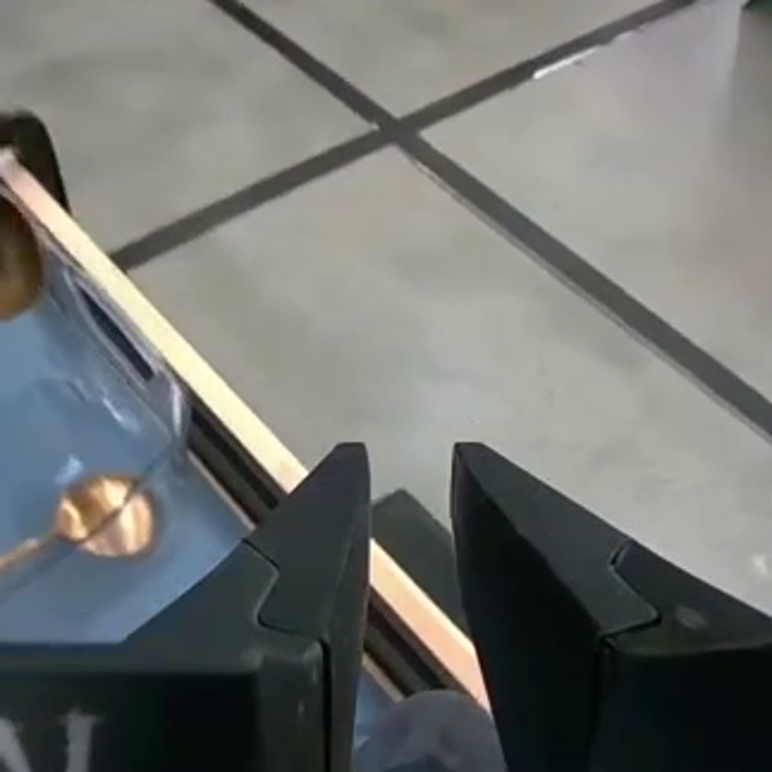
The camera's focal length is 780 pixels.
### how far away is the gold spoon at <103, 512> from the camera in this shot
About 39.5 centimeters.

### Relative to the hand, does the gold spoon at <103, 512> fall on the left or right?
Left.

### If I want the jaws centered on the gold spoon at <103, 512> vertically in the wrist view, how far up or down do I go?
Down by 16.1 centimeters.

